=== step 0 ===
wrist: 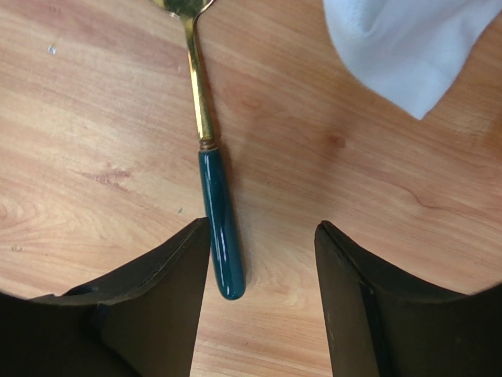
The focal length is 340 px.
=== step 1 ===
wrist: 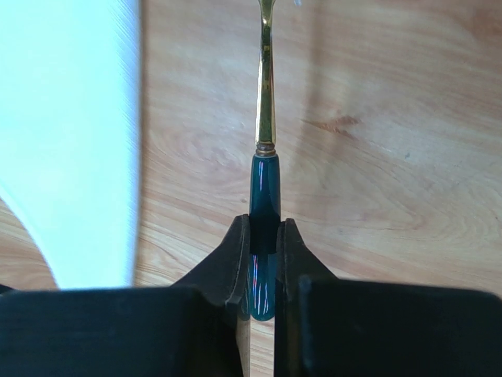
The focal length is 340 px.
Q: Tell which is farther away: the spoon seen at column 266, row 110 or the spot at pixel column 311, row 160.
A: The spot at pixel column 311, row 160
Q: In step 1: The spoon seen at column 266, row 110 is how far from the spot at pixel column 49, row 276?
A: 23.0 centimetres
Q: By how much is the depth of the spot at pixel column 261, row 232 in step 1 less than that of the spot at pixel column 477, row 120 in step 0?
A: 2.9 centimetres
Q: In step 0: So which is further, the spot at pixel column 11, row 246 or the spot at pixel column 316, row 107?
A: The spot at pixel column 11, row 246
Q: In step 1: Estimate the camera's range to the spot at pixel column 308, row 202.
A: 18.9 centimetres
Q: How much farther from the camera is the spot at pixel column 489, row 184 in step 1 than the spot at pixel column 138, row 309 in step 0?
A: 9.4 centimetres
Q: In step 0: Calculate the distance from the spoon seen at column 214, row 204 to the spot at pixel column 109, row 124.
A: 6.1 centimetres
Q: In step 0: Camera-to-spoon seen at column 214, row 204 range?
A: 16.2 centimetres
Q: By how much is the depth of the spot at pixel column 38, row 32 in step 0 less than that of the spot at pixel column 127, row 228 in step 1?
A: 8.2 centimetres
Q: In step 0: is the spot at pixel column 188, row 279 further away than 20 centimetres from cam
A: No
